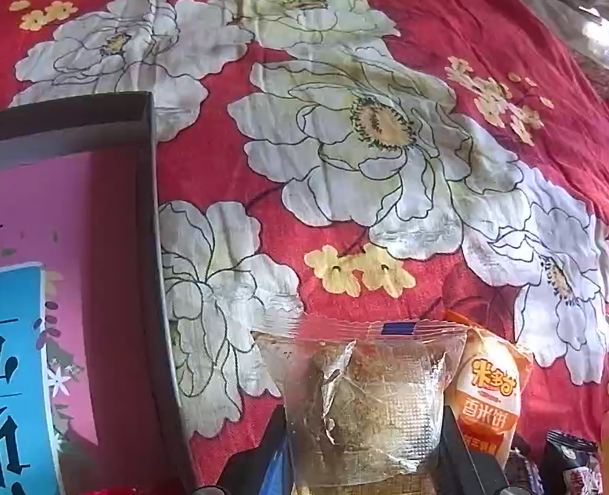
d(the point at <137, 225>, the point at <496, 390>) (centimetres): 17
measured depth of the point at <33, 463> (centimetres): 13
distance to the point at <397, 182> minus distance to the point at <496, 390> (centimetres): 7
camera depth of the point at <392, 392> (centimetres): 10
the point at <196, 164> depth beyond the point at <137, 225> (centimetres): 3
